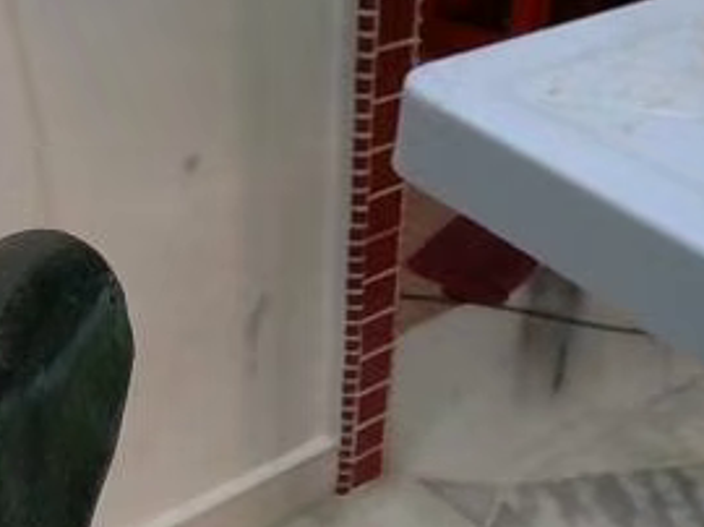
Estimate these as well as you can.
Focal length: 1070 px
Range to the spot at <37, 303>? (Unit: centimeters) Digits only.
8.7

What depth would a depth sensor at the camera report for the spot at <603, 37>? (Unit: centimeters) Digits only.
50.2

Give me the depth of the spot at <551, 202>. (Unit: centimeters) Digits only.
39.8

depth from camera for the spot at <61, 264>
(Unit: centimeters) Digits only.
9.4

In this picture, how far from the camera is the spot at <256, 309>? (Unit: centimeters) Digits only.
101.8

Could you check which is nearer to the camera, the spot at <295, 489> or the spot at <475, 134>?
spot at <475, 134>

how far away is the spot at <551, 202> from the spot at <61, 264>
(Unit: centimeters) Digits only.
32.1

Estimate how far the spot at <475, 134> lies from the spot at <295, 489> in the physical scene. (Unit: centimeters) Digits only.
81.2

